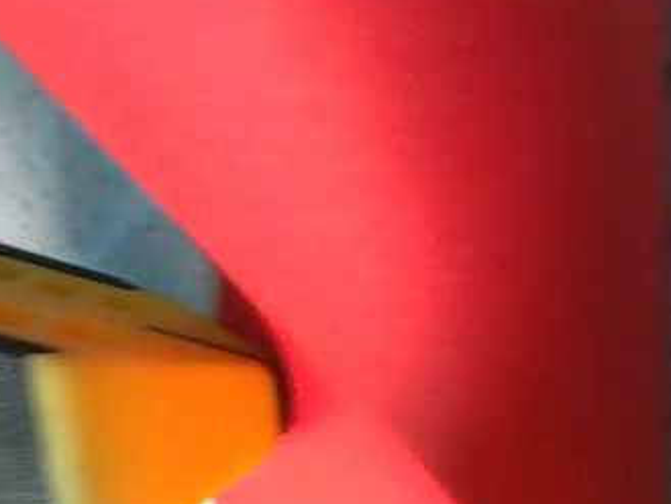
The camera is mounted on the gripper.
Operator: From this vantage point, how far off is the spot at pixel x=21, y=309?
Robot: Estimated at 12.1 centimeters.
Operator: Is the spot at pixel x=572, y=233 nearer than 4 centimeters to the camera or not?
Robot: no
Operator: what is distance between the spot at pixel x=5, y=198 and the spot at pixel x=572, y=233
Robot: That's roughly 20.0 centimeters.
